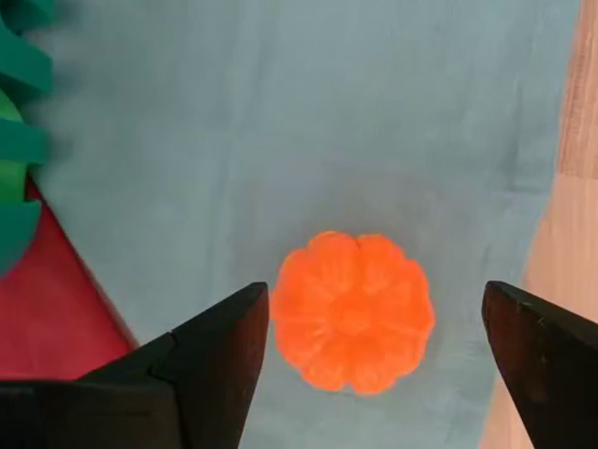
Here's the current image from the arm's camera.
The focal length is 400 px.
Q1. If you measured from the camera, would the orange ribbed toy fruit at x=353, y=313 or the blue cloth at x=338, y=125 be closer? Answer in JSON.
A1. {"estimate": "orange ribbed toy fruit"}

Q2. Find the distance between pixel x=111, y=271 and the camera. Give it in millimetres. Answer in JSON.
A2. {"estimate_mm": 161}

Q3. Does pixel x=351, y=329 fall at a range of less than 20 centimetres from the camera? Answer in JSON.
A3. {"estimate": true}

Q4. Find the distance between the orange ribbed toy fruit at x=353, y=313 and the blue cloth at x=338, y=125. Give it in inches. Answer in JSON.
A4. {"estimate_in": 3}

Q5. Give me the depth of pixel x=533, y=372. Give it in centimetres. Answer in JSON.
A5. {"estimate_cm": 8}

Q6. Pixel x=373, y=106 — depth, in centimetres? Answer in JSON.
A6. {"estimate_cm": 14}

